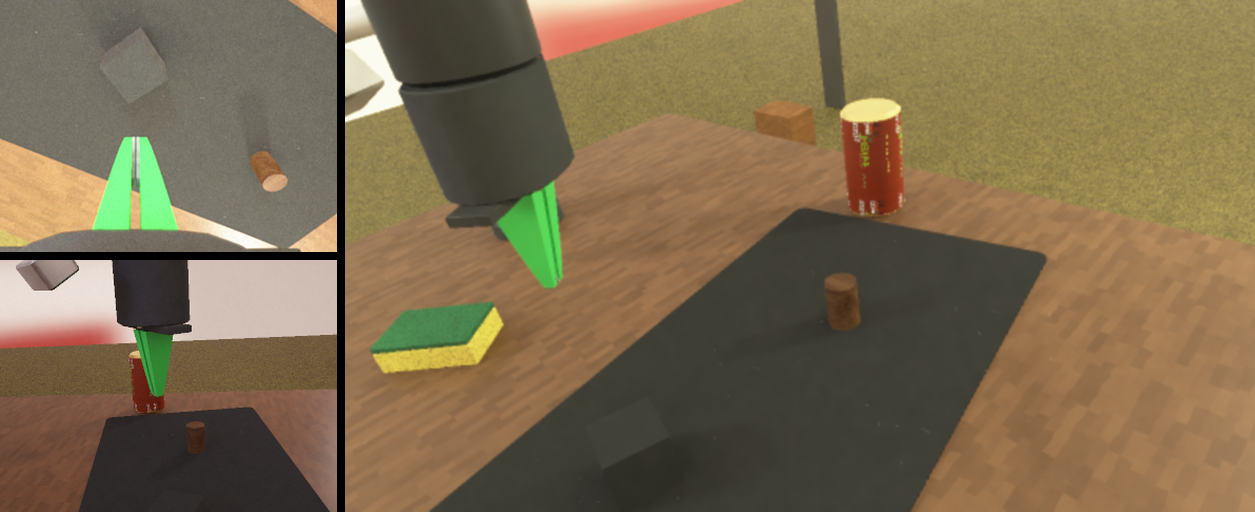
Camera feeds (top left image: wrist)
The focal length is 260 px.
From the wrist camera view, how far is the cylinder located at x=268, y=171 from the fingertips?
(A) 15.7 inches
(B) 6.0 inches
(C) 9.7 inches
(C) 9.7 inches
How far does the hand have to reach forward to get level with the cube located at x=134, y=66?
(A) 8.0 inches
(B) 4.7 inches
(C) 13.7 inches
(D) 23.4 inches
(B) 4.7 inches
